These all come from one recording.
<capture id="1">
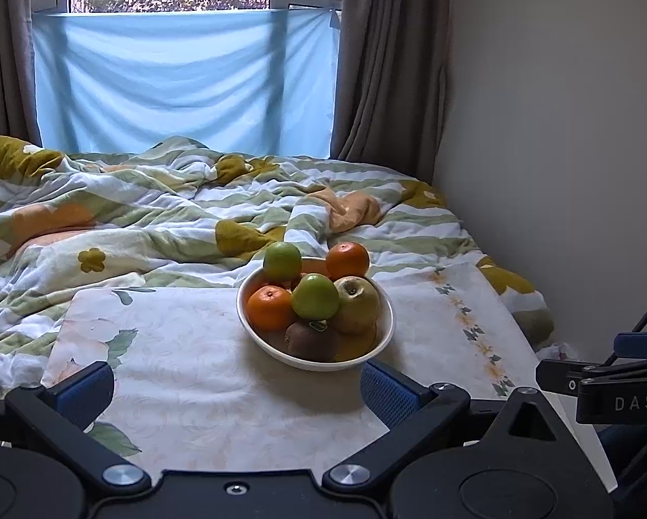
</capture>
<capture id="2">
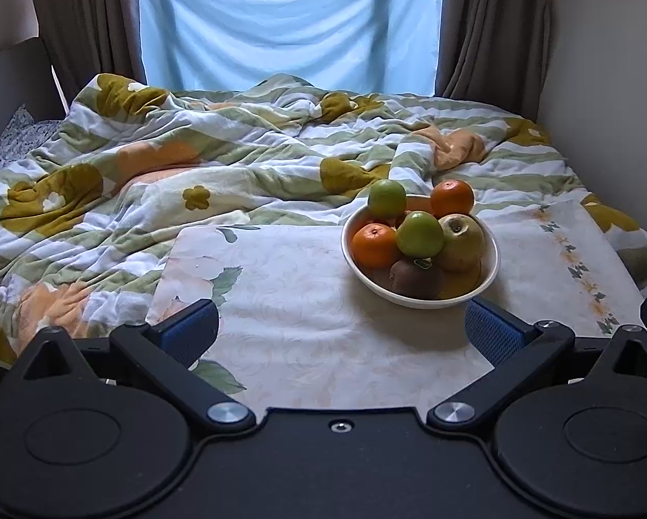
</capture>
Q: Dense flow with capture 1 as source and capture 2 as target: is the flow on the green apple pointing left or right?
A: Right.
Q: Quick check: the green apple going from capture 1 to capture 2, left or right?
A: Right.
